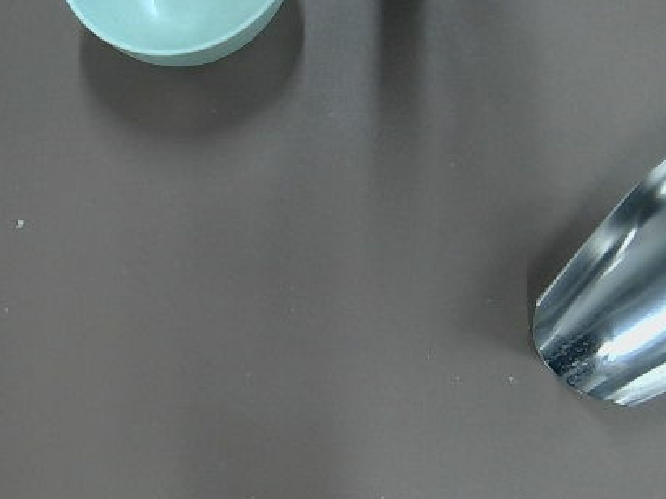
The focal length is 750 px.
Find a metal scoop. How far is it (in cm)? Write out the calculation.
Location: (648, 315)
Endpoints: (639, 183), (639, 402)
Size in pixels = 402 - 183 = 219 px
Actual size ~ 10.7 cm
Depth = focal length * actual size / size in pixels = 750 * 10.7 / 219 = 36.6 cm
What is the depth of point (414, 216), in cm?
41.5
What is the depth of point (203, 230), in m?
0.435
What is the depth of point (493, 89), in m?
0.413
